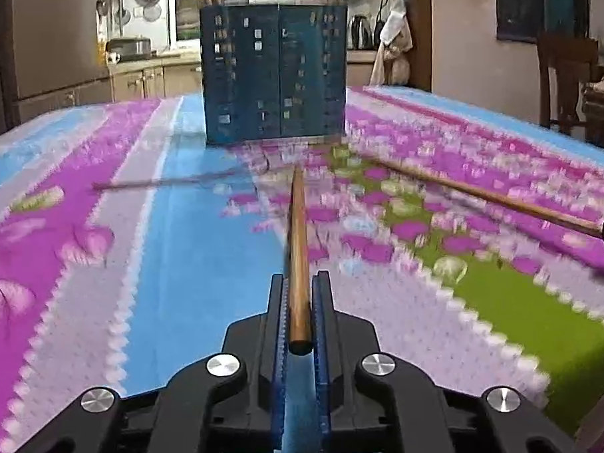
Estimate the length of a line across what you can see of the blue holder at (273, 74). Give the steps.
Actual span ≈ 14.2 cm
Opposite edges: (201, 74), (346, 74)
Span in pixels = 346 − 201 = 145 px
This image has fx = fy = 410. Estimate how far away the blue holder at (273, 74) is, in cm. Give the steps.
Depth = focal length × actual span ÷ span in pixels = 410 × 14.2 ÷ 145 = 40.2 cm
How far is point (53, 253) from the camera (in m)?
0.19
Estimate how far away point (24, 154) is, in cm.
40.7
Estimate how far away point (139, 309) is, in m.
0.15
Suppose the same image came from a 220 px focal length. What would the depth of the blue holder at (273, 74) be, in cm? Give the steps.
Depth = focal length × actual span ÷ span in pixels = 220 × 14.2 ÷ 145 = 21.5 cm
